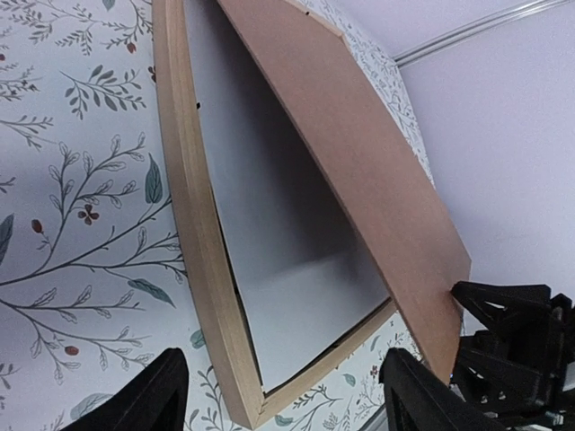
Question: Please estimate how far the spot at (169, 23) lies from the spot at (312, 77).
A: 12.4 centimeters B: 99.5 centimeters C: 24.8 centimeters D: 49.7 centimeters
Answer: A: 12.4 centimeters

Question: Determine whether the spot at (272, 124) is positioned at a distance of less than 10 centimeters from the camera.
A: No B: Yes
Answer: A: No

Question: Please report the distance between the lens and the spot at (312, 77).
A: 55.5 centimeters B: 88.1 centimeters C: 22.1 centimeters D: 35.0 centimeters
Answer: C: 22.1 centimeters

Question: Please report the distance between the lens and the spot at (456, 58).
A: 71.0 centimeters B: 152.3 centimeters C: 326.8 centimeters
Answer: A: 71.0 centimeters

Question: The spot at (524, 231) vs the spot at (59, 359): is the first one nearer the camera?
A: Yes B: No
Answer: B: No

